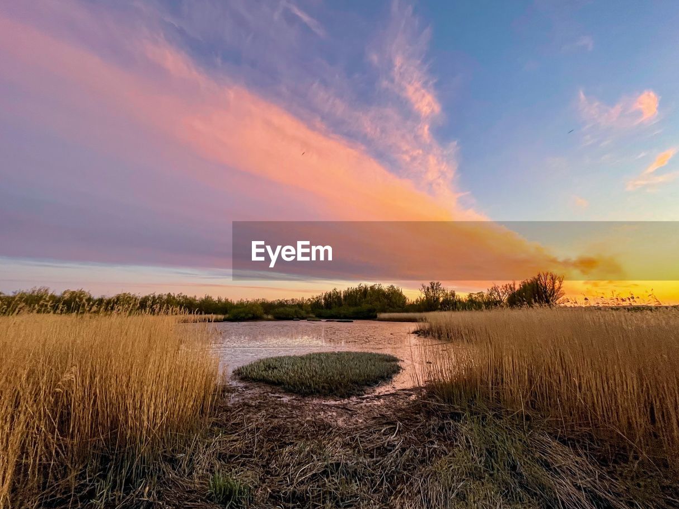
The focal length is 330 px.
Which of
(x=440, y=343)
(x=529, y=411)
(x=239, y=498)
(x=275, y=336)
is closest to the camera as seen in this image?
(x=239, y=498)

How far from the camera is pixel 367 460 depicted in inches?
157

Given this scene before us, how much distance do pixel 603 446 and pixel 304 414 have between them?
410cm

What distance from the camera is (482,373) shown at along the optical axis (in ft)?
19.2

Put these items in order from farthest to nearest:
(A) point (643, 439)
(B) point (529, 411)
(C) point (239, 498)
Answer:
(B) point (529, 411)
(A) point (643, 439)
(C) point (239, 498)

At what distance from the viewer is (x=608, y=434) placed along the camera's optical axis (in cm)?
439

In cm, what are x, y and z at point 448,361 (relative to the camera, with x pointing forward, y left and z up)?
(621, -204, -202)

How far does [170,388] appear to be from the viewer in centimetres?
439

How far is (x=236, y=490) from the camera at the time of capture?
339 cm

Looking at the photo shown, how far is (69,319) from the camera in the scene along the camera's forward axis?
602 cm

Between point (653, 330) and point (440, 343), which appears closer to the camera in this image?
point (653, 330)

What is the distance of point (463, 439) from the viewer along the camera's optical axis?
172 inches

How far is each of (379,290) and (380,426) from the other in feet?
92.2

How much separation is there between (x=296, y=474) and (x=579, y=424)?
404cm

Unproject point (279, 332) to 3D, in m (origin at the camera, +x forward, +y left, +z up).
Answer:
(16.46, 2.97, -3.94)

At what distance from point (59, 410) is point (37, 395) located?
429 millimetres

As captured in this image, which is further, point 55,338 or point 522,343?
point 522,343

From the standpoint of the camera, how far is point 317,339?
14.1m

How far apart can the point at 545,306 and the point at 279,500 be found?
10.3 m

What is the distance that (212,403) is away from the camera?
18.7 ft

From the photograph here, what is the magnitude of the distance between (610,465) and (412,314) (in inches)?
834

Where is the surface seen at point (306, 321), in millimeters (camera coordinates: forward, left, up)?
(24168, 2407, -4974)

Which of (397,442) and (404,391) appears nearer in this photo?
(397,442)
